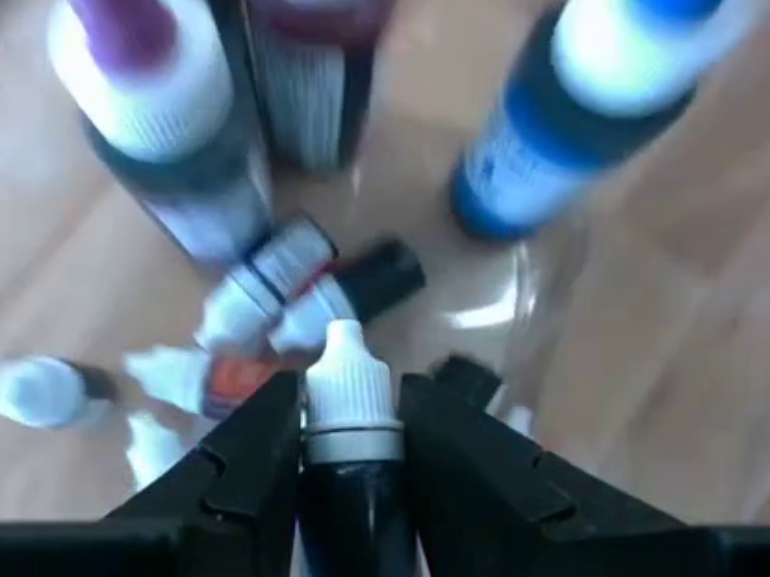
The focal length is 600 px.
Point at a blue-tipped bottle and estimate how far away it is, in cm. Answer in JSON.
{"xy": [654, 17], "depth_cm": 9.6}
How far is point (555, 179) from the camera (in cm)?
13.5
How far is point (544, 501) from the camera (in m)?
0.063
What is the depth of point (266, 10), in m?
0.121
